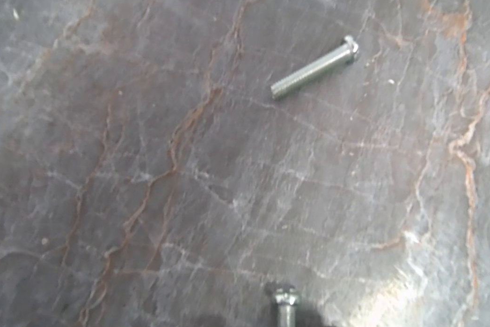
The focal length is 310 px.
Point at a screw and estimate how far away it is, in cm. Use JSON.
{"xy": [344, 53], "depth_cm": 11.0}
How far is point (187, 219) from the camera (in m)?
0.104
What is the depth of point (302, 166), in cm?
10.9
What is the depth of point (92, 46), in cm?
11.2
